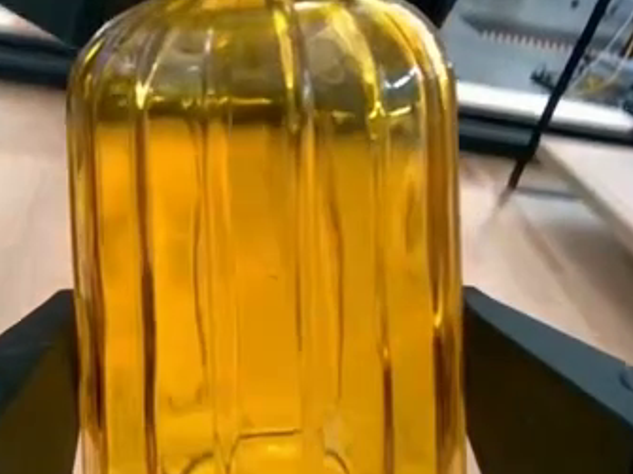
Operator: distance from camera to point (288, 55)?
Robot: 8.2 cm
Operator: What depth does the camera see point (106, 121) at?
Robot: 8.0 cm
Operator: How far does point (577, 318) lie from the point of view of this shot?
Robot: 40.3 cm
